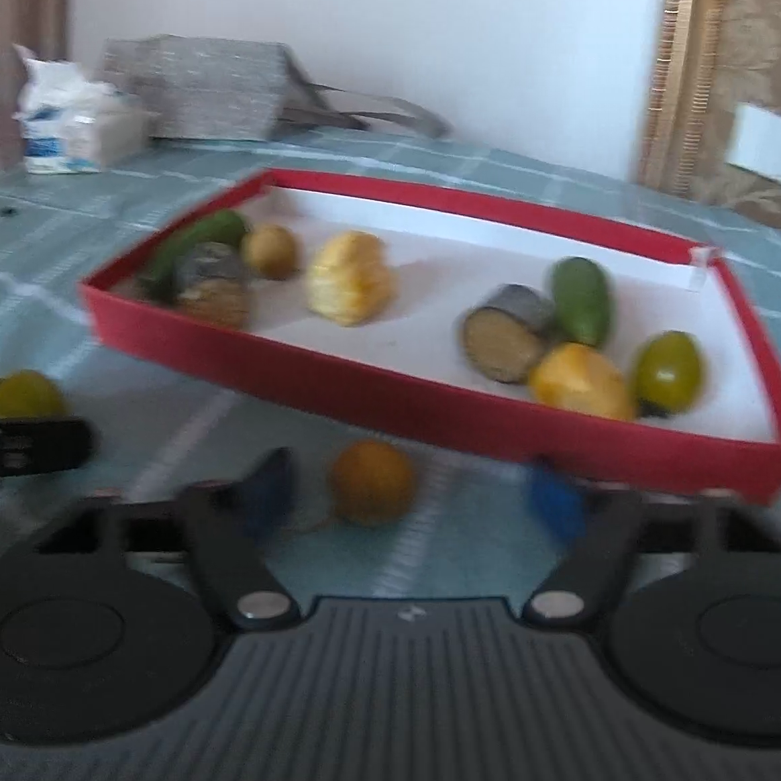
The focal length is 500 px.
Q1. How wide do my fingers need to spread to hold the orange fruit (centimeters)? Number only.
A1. 2.8

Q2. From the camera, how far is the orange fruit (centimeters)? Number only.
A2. 14.6

